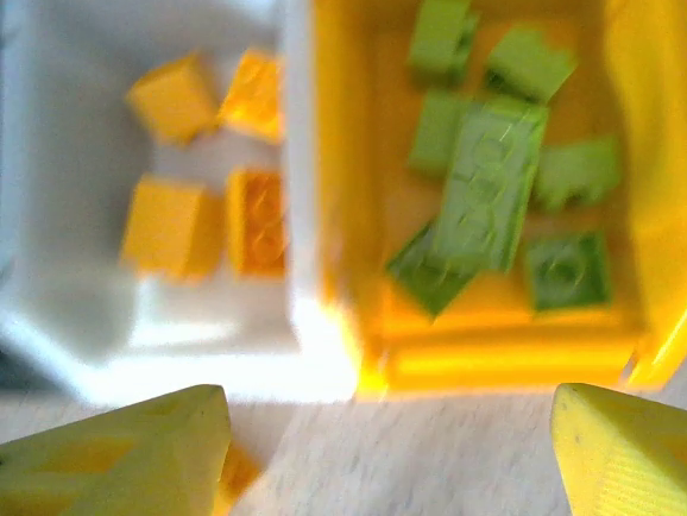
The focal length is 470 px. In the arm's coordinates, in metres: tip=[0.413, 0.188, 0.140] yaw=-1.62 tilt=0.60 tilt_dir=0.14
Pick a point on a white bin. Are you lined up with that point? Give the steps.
White bin: at (99, 13)
Spot straight below the gripper: (416, 357)
Gap right in the picture ≈ -0.132 m
Gap up in the picture ≈ 0.144 m
Picture right, in the arm's axes = (cos(yaw), sin(yaw)) = (cos(-1.62), sin(-1.62)) = (-0.049, -0.999)
Picture up, in the arm's axes = (-sin(yaw), cos(yaw)) = (0.999, -0.049)
Move = gap right × picture right + gap up × picture up = -0.132 × (-0.049, -0.999) + 0.144 × (0.999, -0.049) = (0.150, 0.125) m
Target = tip + move = (0.413, 0.188) + (0.150, 0.125) = (0.563, 0.313) m
Length of the move = √(0.150² + 0.125²) = 0.195 m
Lined up (within 0.02 m)? 0.195 ≥ 0.02, so no
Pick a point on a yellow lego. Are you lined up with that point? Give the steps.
Yellow lego: at (172, 100)
Spot straight below the gripper: (416, 357)
Gap right in the picture ≈ -0.114 m
Gap up in the picture ≈ 0.116 m
Picture right, in the arm's axes = (cos(yaw), sin(yaw)) = (cos(-1.62), sin(-1.62)) = (-0.049, -0.999)
Picture up, in the arm's axes = (-sin(yaw), cos(yaw)) = (0.999, -0.049)
Move = gap right × picture right + gap up × picture up = -0.114 × (-0.049, -0.999) + 0.116 × (0.999, -0.049) = (0.121, 0.108) m
Target = tip + move = (0.413, 0.188) + (0.121, 0.108) = (0.534, 0.296) m
Length of the move = √(0.121² + 0.108²) = 0.162 m
Lined up (within 0.02 m)? 0.162 ≥ 0.02, so no
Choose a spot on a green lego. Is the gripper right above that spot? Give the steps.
Green lego: at (524, 67)
Spot straight below the gripper: (416, 357)
Gap right in the picture ≈ 0.045 m
Gap up in the picture ≈ 0.114 m
Picture right, in the arm's axes = (cos(yaw), sin(yaw)) = (cos(-1.62), sin(-1.62)) = (-0.049, -0.999)
Picture up, in the arm's axes = (-sin(yaw), cos(yaw)) = (0.999, -0.049)
Move = gap right × picture right + gap up × picture up = 0.045 × (-0.049, -0.999) + 0.114 × (0.999, -0.049) = (0.112, -0.051) m
Target = tip + move = (0.413, 0.188) + (0.112, -0.051) = (0.525, 0.137) m
Length of the move = √(0.112² + (-0.051)²) = 0.123 m
Lined up (within 0.02 m)? 0.123 ≥ 0.02, so no
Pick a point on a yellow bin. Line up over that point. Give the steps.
Yellow bin: at (611, 4)
Spot straight below the gripper: (416, 357)
Gap right in the picture ≈ 0.078 m
Gap up in the picture ≈ 0.133 m
Picture right, in the arm's axes = (cos(yaw), sin(yaw)) = (cos(-1.62), sin(-1.62)) = (-0.049, -0.999)
Picture up, in the arm's axes = (-sin(yaw), cos(yaw)) = (0.999, -0.049)
Move = gap right × picture right + gap up × picture up = 0.078 × (-0.049, -0.999) + 0.133 × (0.999, -0.049) = (0.129, -0.084) m
Target = tip + move = (0.413, 0.188) + (0.129, -0.084) = (0.542, 0.104) m
Length of the move = √(0.129² + (-0.084)²) = 0.154 m
Lined up before moving (within 0.02 m)? 0.154 ≥ 0.02, so no
